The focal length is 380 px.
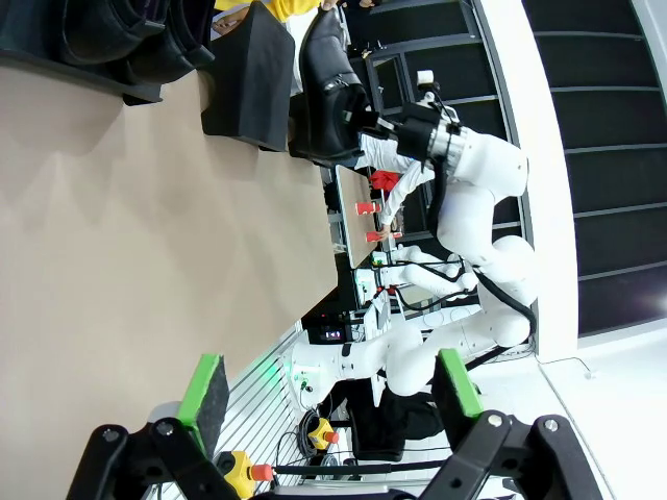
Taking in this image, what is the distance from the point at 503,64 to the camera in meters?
3.778

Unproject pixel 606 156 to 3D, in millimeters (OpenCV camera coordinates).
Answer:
(3245, -1176, 3558)

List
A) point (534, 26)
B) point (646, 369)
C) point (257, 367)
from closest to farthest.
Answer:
point (257, 367)
point (646, 369)
point (534, 26)

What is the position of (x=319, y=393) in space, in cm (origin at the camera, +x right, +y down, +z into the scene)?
(-4.1, 41.6, 109.3)

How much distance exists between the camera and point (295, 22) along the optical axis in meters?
1.193

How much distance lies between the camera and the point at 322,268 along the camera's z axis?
43.51 inches

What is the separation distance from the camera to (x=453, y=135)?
568 millimetres

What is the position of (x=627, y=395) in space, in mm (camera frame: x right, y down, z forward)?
(2954, 1400, 2768)

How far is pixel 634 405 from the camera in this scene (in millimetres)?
2571

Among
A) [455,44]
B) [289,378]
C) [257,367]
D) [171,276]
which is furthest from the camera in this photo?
[455,44]

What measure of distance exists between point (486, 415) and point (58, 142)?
39.4cm

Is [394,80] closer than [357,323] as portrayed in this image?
No

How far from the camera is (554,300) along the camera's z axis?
12.936 ft

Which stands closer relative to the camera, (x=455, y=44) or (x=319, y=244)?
(x=319, y=244)

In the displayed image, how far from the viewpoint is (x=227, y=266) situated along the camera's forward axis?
0.588m

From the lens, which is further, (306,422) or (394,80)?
(394,80)

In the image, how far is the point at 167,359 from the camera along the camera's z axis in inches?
16.23

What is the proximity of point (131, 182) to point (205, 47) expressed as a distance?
0.595 feet

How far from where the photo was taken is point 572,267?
12.618 feet

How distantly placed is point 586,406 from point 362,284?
2733mm

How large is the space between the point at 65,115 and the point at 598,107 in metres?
4.948

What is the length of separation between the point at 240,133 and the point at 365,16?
494.5cm

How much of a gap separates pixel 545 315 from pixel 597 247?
1.056 m
